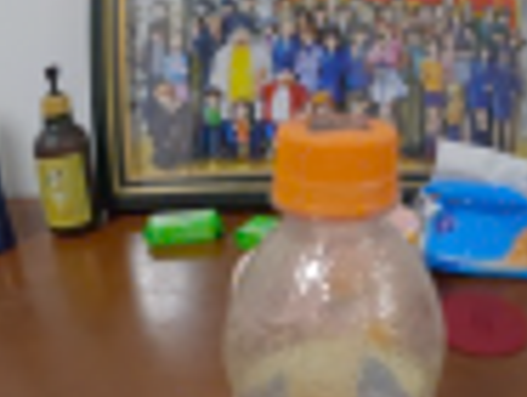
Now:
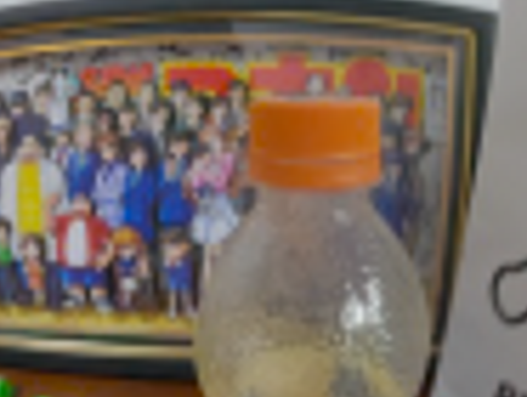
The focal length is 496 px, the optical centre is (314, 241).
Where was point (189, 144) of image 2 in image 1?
[367, 34]
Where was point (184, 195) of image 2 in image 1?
[365, 68]
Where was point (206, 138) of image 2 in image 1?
[381, 30]
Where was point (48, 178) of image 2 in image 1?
[256, 57]
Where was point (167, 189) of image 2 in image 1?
[352, 65]
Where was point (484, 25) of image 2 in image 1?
out of view
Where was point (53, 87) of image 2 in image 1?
out of view
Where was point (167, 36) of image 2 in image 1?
out of view
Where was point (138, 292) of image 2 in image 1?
hidden
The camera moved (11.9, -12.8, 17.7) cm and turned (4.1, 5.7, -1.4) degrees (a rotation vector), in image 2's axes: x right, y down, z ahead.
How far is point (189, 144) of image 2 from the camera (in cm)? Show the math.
Same point in image 1: (367, 34)
Lens distortion: too large to triangulate
Estimated depth ≈ 41.2 cm
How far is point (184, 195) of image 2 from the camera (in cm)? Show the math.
Same point in image 1: (365, 68)
Lens distortion: too large to triangulate
Estimated depth ≈ 41.8 cm
